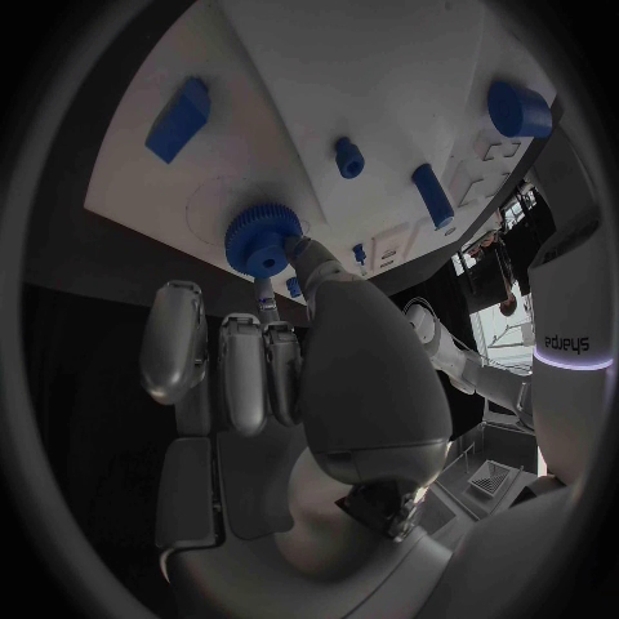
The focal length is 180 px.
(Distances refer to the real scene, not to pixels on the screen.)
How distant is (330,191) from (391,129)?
4.9 cm

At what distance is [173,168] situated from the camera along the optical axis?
65mm

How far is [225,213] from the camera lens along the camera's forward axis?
0.109 m

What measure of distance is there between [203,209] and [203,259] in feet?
0.188

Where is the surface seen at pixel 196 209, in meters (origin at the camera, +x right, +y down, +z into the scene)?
(-0.073, -0.053, 0.095)

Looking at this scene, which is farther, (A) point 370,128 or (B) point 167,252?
(B) point 167,252

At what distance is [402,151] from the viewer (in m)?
0.081

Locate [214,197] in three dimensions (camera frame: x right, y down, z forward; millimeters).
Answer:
(-59, -57, 94)

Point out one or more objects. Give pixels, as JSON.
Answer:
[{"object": "blue block", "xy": [178, 119]}, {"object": "gear", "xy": [265, 240]}, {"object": "thick blue cylinder", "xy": [519, 108]}, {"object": "board", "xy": [387, 66]}]

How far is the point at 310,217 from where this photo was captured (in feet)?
0.469

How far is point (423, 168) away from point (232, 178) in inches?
5.14

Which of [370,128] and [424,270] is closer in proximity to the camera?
[370,128]

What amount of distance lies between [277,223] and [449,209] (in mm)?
124

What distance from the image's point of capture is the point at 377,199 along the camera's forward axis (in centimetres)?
12.1

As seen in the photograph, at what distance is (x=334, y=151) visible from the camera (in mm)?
77

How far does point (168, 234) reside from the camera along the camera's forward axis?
0.101 meters

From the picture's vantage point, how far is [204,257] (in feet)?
0.465

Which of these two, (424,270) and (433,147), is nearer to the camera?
(433,147)
